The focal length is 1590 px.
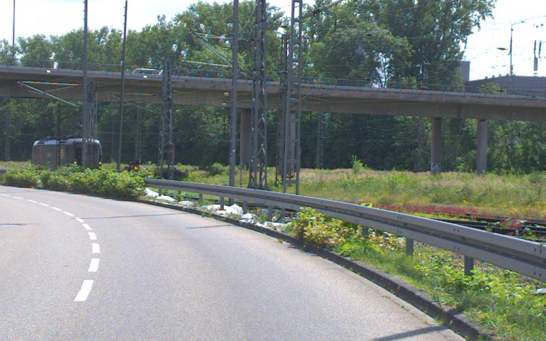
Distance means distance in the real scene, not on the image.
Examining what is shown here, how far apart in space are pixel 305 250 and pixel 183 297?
852cm

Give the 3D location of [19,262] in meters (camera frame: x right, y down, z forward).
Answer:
(-3.68, 1.33, 23.27)

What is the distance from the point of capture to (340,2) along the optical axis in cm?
4025

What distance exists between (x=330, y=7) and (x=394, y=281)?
21.4 meters

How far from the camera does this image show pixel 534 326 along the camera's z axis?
12.9 meters

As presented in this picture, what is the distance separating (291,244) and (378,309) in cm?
1178

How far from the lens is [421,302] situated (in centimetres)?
1705

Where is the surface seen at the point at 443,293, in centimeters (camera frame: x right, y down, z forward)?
(180, 129, 1676)

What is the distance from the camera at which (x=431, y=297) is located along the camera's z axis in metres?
16.6

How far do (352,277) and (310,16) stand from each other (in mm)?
20321

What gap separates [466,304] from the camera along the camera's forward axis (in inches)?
609

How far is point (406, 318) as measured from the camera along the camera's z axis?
606 inches

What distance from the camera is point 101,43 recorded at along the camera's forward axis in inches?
3011

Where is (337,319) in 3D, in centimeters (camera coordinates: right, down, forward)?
(62, 143, 1533)

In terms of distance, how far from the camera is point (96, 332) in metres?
14.3

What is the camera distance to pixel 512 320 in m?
13.3
